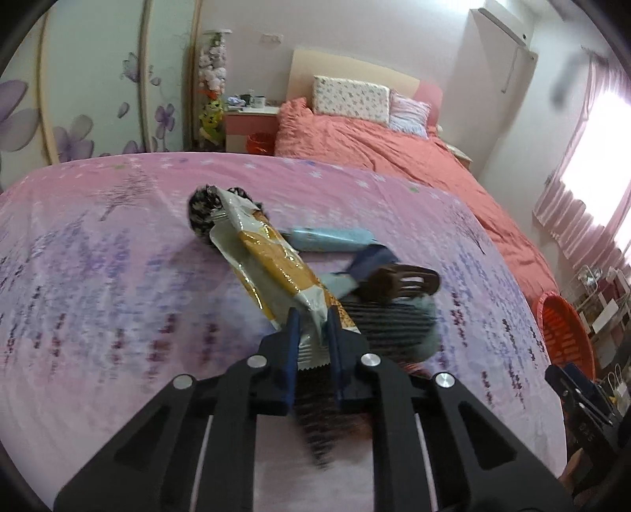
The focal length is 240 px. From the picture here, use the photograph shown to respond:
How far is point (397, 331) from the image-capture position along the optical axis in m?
0.161

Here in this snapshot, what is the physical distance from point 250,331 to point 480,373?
8.96 inches

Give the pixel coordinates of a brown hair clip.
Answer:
(406, 282)

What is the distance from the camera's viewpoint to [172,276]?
0.201 metres

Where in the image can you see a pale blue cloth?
[428,327]

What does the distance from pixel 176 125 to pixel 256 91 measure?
743 mm

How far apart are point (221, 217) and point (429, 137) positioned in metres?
2.316

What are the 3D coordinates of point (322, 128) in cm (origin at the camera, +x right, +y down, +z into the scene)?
(5.1, -81.1, 138.2)

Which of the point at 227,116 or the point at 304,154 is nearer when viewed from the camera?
the point at 304,154

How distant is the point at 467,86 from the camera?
5.515 ft

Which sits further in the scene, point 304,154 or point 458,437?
point 304,154

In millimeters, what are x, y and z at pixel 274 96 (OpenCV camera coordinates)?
(-343, -1411, 1775)

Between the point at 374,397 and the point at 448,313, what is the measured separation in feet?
0.701

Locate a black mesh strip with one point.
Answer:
(379,319)

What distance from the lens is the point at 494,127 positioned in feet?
6.577

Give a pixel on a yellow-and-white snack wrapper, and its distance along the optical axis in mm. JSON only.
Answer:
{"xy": [268, 260], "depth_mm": 133}

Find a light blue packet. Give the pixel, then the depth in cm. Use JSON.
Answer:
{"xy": [331, 239], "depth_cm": 25.2}

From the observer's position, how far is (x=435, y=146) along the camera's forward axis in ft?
5.636

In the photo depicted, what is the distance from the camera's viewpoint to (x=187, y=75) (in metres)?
1.402

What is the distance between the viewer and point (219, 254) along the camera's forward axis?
0.759ft

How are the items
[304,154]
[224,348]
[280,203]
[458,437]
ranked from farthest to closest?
1. [304,154]
2. [280,203]
3. [224,348]
4. [458,437]

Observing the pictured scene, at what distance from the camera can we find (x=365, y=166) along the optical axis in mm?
1074
